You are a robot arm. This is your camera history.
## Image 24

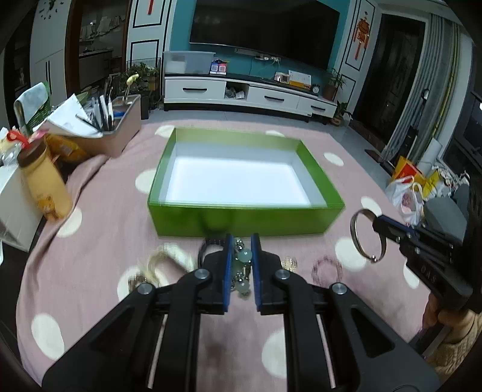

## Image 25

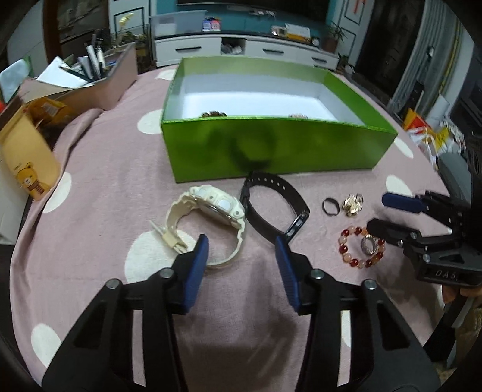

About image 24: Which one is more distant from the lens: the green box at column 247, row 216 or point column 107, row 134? Point column 107, row 134
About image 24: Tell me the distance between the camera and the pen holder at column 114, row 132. 318 mm
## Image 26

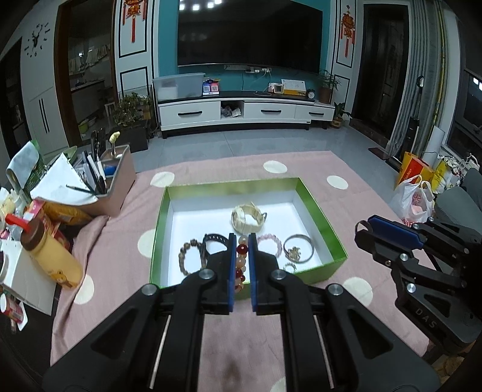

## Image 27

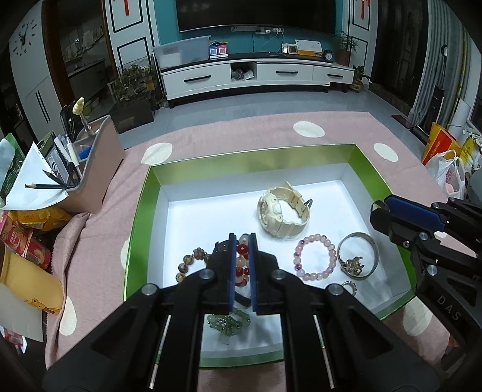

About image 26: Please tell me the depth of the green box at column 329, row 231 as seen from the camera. 278 mm
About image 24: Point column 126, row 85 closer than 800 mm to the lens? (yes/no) No
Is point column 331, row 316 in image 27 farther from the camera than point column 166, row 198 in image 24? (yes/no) No
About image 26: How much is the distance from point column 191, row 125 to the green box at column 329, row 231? 1719 mm
